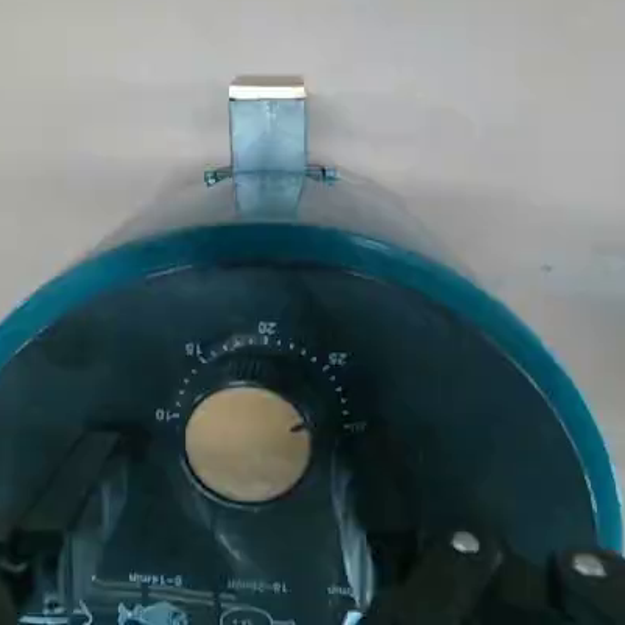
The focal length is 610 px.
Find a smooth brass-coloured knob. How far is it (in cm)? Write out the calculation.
Pixel: (248, 443)
Edge pixels: (184, 444), (310, 444)
Size in the image = 310 - 184 = 126 px
Real size ≈ 3.0 cm
Distance from the camera = focal length × real size / size in the image = 610 × 3.0 / 126 = 14.5 cm
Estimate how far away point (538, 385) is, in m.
0.160
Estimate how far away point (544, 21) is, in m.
0.388
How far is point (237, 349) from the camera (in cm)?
15.9
